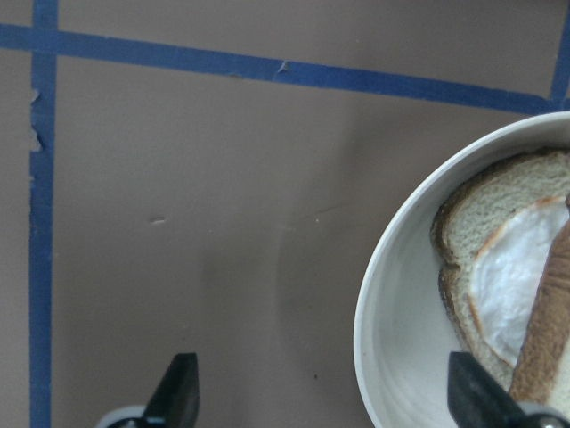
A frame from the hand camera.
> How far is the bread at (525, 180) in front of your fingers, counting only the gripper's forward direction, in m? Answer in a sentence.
Ignoring sideways offset, the bread at (525, 180) is ahead of the fingertips along the gripper's axis by 0.007 meters.
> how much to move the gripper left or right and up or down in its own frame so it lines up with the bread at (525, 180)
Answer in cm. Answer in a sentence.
The in-plane displacement from the gripper axis to the bread at (525, 180) amounts to 8.1 centimeters right and 7.1 centimeters up.
